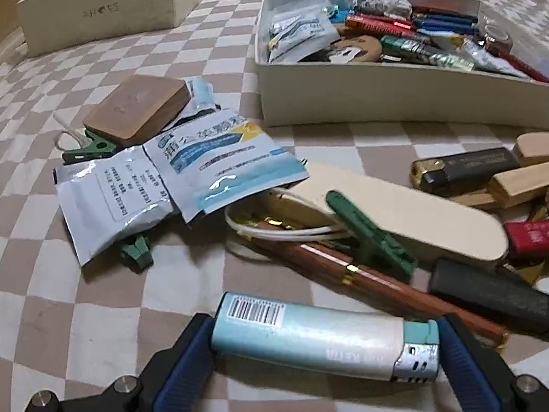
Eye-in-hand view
gripper aperture needed for the lighter? (in millimeters)
Answer:
Approximately 22 millimeters.
